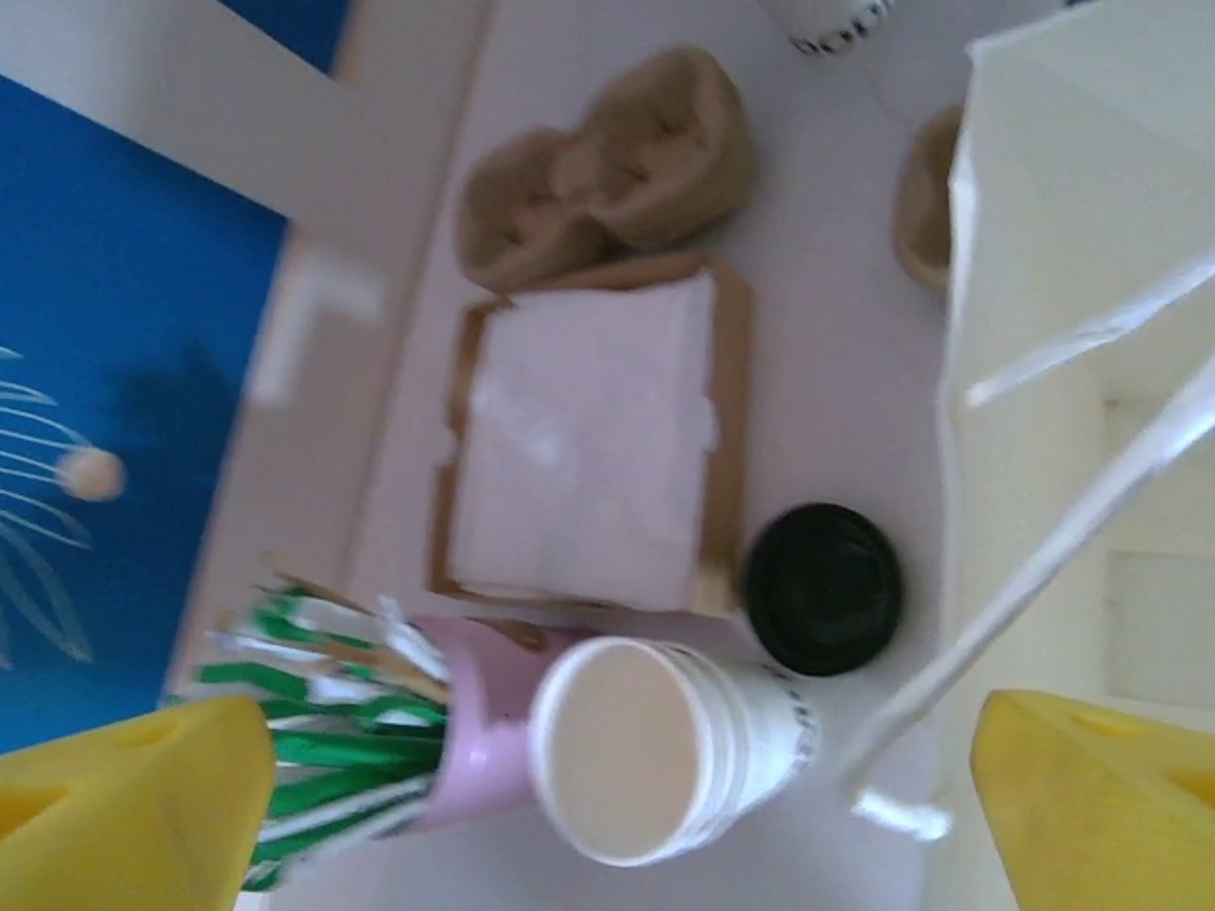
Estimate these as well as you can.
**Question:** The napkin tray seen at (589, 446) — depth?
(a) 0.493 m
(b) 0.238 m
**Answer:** (a)

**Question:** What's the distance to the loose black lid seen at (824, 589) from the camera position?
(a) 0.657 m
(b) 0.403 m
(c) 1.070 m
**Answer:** (b)

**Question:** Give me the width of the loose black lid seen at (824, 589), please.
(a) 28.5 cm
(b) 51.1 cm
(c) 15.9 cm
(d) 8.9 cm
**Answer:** (d)

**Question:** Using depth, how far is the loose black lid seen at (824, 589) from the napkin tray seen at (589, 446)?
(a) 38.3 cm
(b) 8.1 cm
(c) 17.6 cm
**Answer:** (c)

